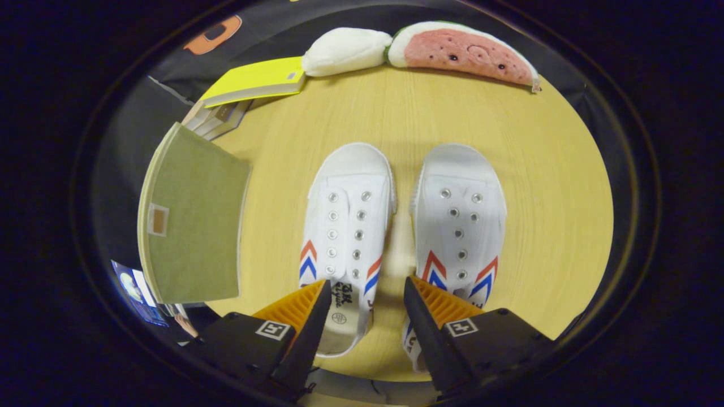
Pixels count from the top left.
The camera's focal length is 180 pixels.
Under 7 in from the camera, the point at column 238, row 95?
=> no
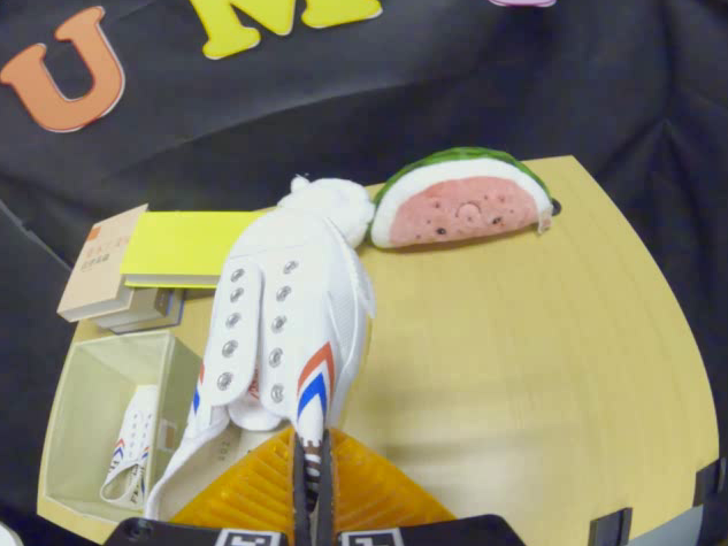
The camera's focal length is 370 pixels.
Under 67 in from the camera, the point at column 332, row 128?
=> yes
